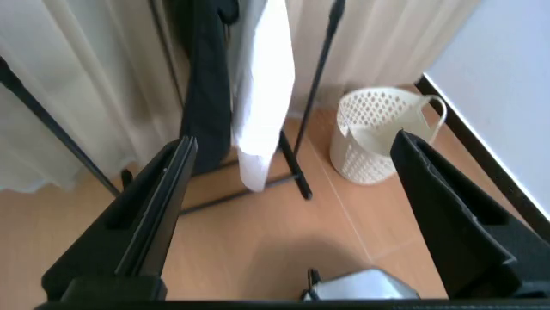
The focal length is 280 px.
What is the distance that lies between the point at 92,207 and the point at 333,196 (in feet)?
3.50

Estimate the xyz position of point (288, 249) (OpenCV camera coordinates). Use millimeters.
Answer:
(64, 395, 1165)

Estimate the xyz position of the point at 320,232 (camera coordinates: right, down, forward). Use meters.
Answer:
(0.205, 0.339, 1.211)

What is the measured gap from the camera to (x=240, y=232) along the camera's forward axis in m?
1.19

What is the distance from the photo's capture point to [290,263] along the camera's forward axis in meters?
1.13

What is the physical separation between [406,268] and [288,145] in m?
0.74

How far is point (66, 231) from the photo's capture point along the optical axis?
1126mm

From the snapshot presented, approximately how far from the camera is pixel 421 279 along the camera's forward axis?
3.673 ft

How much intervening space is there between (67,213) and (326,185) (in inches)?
45.00

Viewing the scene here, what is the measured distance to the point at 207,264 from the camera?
3.636 ft

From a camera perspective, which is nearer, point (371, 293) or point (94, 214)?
point (371, 293)

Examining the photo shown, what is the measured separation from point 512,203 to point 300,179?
3.247ft

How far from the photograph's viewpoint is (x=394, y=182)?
4.506 ft

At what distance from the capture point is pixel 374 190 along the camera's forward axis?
134.1 centimetres

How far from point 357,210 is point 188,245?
75.5 centimetres

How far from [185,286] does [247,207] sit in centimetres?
40.0

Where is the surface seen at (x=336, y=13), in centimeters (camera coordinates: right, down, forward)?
(13.5, -30.0, 58.9)

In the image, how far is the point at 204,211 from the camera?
4.030 feet

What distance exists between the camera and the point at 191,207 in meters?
1.23

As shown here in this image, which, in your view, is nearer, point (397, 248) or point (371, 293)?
point (371, 293)

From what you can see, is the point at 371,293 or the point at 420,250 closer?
the point at 371,293
